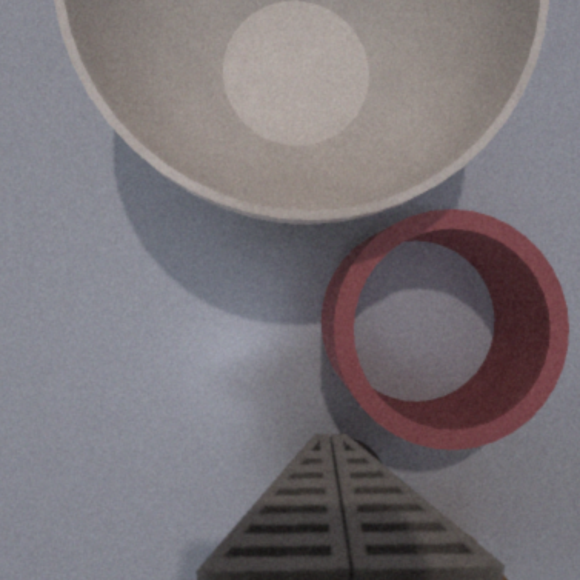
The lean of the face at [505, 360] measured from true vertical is 0°.
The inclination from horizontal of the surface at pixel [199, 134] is 45°.
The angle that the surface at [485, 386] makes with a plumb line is 0°.
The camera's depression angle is 88°.
